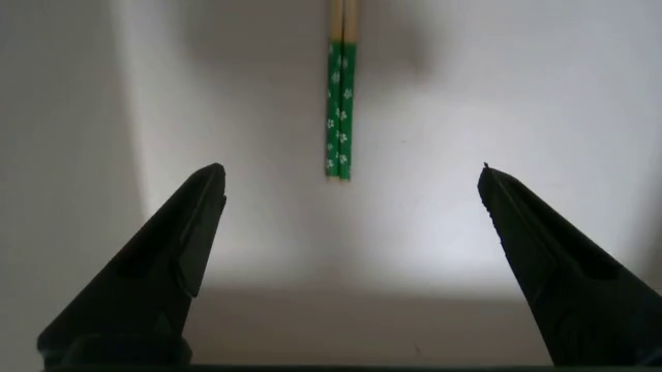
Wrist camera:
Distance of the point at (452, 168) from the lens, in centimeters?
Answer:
The depth is 20.6 centimeters.
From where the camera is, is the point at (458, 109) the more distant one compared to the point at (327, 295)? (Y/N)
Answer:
N
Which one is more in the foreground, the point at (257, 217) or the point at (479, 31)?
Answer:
The point at (479, 31) is the nearer one.
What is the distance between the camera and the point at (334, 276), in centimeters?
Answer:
23.6 centimeters.
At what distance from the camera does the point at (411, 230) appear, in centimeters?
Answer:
I'd estimate 22.3 centimeters.
